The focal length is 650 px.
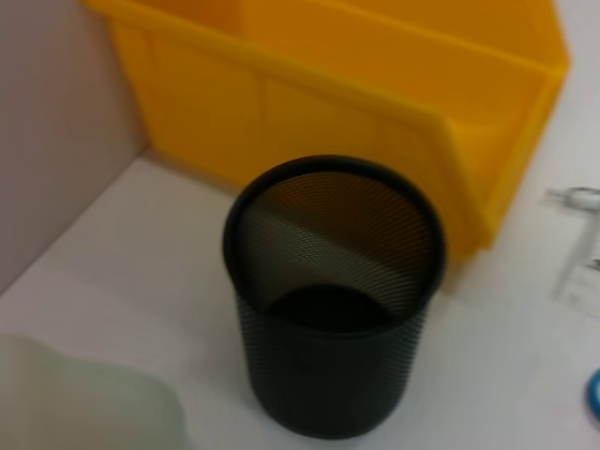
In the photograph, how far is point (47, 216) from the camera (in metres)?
0.354

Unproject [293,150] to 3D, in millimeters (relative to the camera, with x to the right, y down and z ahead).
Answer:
(-4, -38, 330)

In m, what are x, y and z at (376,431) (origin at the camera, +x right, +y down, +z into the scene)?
(0.035, 0.096, 0.302)

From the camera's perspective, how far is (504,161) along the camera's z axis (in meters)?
0.338

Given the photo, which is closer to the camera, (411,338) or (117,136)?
(411,338)

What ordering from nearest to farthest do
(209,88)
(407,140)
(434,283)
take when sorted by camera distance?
(434,283)
(407,140)
(209,88)

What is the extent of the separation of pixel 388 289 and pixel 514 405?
0.262ft

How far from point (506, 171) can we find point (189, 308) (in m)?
0.175

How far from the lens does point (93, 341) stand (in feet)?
1.087

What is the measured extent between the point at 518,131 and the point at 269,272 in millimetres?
157

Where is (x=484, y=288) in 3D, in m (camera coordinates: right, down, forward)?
(0.099, 0.034, 0.349)

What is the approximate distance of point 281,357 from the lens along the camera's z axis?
0.244 m

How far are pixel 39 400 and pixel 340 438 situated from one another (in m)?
0.130

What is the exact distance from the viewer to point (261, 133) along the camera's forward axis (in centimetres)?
33.2

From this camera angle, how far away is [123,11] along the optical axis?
0.306 m

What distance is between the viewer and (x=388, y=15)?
39.0 cm

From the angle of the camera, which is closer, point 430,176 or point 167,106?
point 430,176

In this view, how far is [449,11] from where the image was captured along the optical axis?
1.215 ft

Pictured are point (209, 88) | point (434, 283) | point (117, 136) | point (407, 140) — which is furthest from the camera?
point (117, 136)

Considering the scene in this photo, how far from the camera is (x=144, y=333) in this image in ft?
1.095

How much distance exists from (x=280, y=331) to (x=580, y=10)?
40.7 centimetres

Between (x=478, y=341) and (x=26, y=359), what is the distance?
210mm

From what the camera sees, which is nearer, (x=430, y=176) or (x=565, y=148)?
(x=430, y=176)
